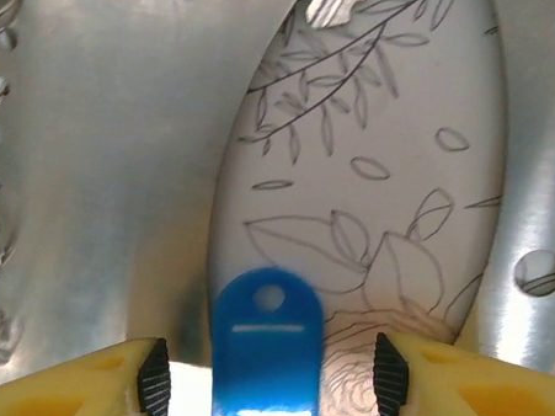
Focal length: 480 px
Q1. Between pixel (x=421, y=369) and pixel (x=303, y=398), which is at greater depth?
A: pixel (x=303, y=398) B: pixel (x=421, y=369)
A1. A

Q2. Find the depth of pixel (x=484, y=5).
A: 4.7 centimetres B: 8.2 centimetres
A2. B

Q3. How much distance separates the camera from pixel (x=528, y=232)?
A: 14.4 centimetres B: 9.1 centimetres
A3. B

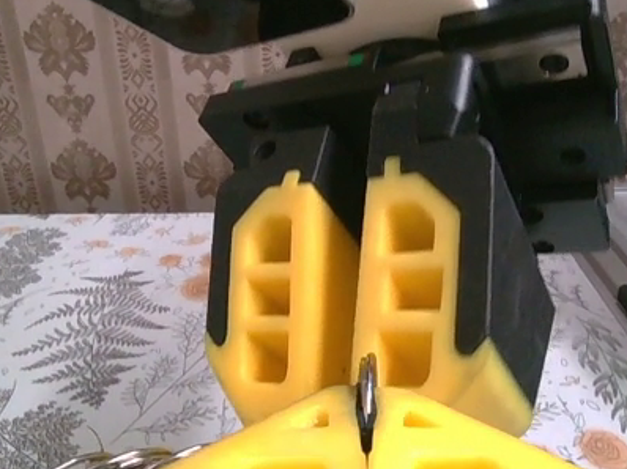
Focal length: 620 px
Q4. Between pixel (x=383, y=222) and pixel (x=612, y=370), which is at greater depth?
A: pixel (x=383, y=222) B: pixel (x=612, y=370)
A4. B

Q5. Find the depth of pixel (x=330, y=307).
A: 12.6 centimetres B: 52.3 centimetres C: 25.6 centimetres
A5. A

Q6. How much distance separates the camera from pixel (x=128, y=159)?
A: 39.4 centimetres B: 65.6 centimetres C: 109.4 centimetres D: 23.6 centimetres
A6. B

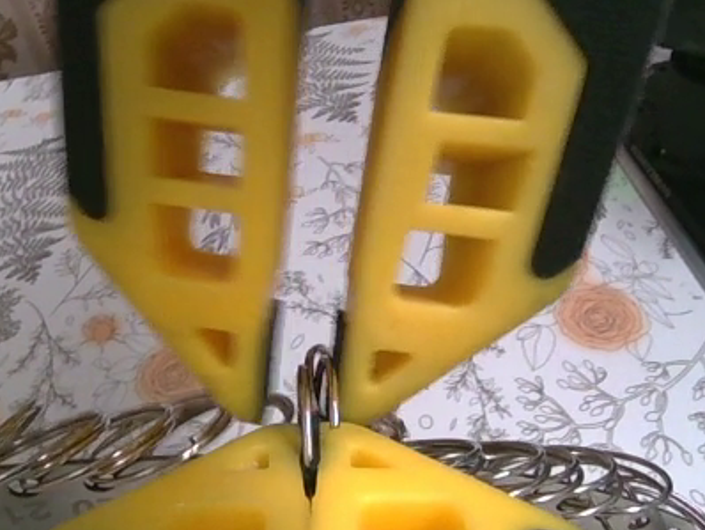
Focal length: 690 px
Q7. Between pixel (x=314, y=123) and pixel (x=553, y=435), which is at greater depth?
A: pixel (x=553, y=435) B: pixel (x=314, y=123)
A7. B

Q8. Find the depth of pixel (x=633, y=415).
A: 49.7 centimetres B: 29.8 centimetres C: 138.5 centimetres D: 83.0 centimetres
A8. B

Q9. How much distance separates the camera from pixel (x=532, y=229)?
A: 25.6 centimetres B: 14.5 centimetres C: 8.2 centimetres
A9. C

